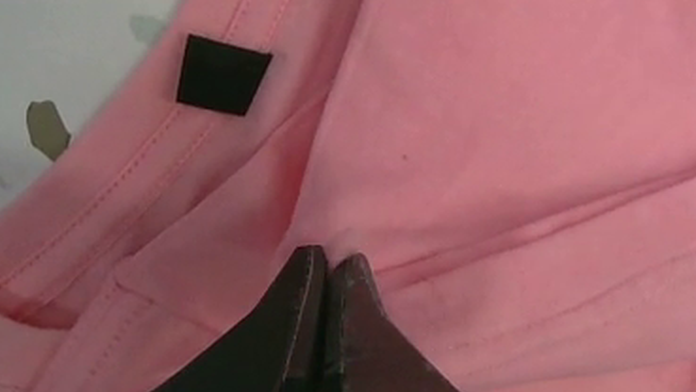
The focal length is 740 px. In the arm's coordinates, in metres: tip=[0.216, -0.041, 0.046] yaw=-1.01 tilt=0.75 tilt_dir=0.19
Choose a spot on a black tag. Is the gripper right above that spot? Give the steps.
Black tag: pixel (221, 74)
Where the gripper would land: (297, 232)
Error right in the image ≈ -0.015 m
Error up in the image ≈ 0.036 m
Image right, in the arm's axes = (cos(yaw), sin(yaw)) = (cos(-1.01), sin(-1.01)) = (0.532, -0.847)
Image up, in the arm's axes = (-sin(yaw), cos(yaw)) = (0.847, 0.532)
Move = error right · image right + error up · image up = -0.015 · (0.532, -0.847) + 0.036 · (0.847, 0.532) = (0.023, 0.032) m
Target = tip + move = (0.216, -0.041) + (0.023, 0.032) = (0.239, -0.009) m
Distance to move = √(0.023² + 0.032²) = 0.039 m
Lined up (within 0.02 m)? 0.039 ≥ 0.02, so no
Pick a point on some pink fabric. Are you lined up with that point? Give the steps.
Pink fabric: pixel (642, 168)
Where the gripper would land: (297, 232)
Error right in the image ≈ 0.103 m
Error up in the image ≈ 0.008 m
Image right, in the arm's axes = (cos(yaw), sin(yaw)) = (cos(-1.01), sin(-1.01)) = (0.532, -0.847)
Image up, in the arm's axes = (-sin(yaw), cos(yaw)) = (0.847, 0.532)
Move = error right · image right + error up · image up = 0.103 · (0.532, -0.847) + 0.008 · (0.847, 0.532) = (0.062, -0.083) m
Target = tip + move = (0.216, -0.041) + (0.062, -0.083) = (0.278, -0.124) m
Distance to move = √(0.062² + (-0.083)²) = 0.104 m
Lined up (within 0.02 m)? 0.104 ≥ 0.02, so no
